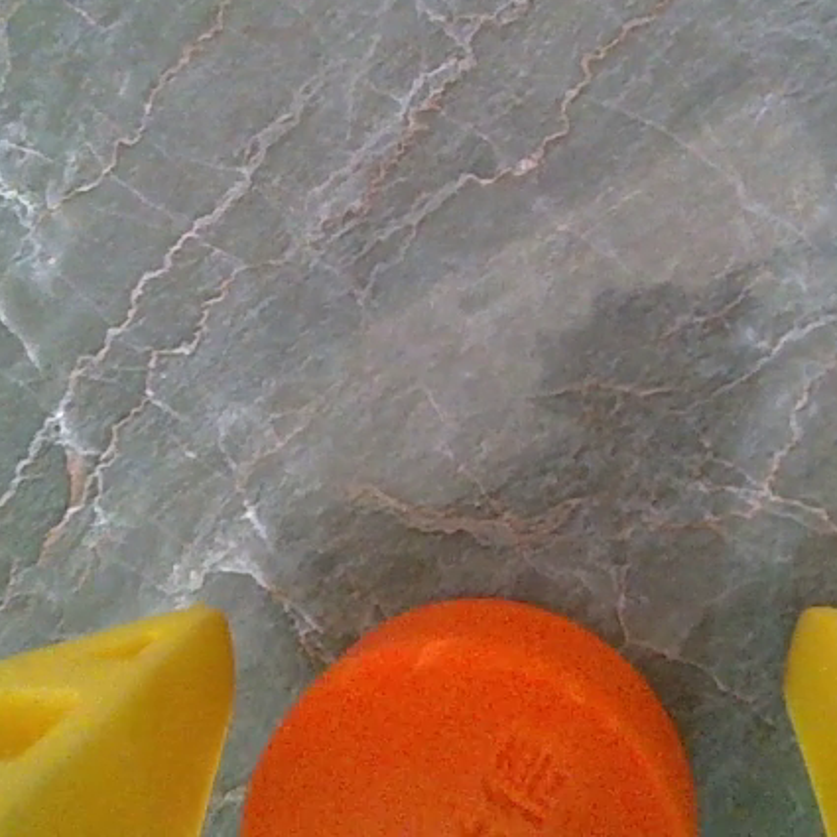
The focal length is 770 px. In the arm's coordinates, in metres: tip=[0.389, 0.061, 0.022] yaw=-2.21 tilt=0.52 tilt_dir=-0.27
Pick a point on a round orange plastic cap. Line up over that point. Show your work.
Round orange plastic cap: at (469, 729)
Where the gripper would land: (515, 647)
Offset right in the image ≈ -0.003 m
Offset up in the image ≈ -0.005 m
Image right, in the arm's axes = (cos(yaw), sin(yaw)) = (cos(-2.21), sin(-2.21)) = (-0.597, -0.803)
Image up, in the arm's axes = (-sin(yaw), cos(yaw)) = (0.803, -0.597)
Move = offset right · image right + offset up · image up = -0.003 · (-0.597, -0.803) + (-0.005) · (0.803, -0.597) = (-0.002, 0.005) m
New position = tip + move = (0.389, 0.061) + (-0.002, 0.005) = (0.387, 0.066) m
Distance to move = √((-0.002)² + 0.005²) = 0.005 m
Lined up already (within 0.02 m)? 0.005 < 0.02, so yes
